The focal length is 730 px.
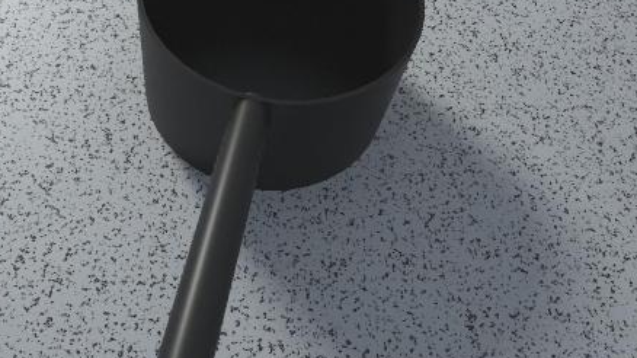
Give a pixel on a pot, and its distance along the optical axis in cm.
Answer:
(274,37), 52.6 cm

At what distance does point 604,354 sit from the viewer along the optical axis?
1.467 ft

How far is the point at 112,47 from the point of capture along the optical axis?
1.648 feet

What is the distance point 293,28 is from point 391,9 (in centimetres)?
8.4

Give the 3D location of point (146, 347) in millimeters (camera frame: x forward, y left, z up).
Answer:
(401, 95, -92)

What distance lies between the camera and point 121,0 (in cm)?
52.6

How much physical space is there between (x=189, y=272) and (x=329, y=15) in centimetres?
28.8

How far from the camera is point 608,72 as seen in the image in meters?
0.565

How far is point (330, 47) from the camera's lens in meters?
0.529

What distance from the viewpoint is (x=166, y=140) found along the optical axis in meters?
0.465

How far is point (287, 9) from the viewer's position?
542 millimetres

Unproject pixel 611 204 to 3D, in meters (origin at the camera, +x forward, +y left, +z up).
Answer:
(0.503, -0.189, -0.016)

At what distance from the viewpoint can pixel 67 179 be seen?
444 millimetres
